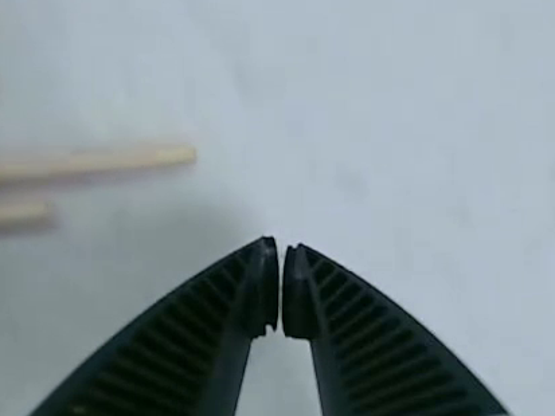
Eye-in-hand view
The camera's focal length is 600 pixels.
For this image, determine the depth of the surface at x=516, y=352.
15.7 cm.
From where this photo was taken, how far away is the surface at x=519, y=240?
15.3 cm.
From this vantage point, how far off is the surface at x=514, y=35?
14.5 cm.
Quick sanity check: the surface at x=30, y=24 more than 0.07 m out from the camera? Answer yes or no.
Yes.
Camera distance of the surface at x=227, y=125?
15.4 cm.
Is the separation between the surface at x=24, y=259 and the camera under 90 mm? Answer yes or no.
No.
